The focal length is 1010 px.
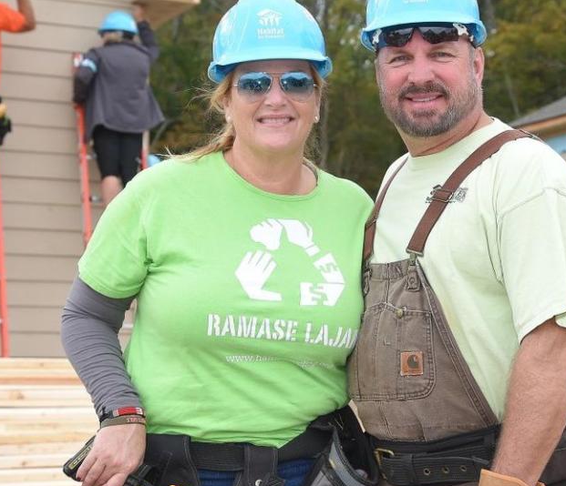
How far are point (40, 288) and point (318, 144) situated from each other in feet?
21.0

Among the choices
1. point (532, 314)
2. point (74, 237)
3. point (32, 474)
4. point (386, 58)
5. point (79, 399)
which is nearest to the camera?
point (532, 314)

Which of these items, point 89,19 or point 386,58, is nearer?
point 386,58

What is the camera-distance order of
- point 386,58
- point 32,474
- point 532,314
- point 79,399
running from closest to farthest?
point 532,314 → point 386,58 → point 32,474 → point 79,399

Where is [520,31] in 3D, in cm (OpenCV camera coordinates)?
(737, -657, 3121)

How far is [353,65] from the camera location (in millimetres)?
32582

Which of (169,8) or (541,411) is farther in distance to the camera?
(169,8)

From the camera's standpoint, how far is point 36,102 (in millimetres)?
9194

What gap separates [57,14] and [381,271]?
730 centimetres

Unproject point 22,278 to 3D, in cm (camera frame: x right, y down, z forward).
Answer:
(-230, 31, 905)

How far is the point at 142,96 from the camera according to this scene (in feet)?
29.3

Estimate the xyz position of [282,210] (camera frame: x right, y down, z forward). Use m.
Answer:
(0.00, -0.08, 2.59)

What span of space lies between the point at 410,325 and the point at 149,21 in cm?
771

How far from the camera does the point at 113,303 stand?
2584 mm

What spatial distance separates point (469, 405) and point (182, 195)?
876 mm

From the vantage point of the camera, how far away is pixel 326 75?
9.02 ft

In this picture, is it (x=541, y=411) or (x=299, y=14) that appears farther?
(x=299, y=14)

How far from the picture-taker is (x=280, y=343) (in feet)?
8.05

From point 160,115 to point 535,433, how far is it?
7.73 m

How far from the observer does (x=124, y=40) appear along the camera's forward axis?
893 centimetres

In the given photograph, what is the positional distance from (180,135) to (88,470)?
27.4 meters

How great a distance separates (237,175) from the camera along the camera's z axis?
8.60ft

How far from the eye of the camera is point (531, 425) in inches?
87.4
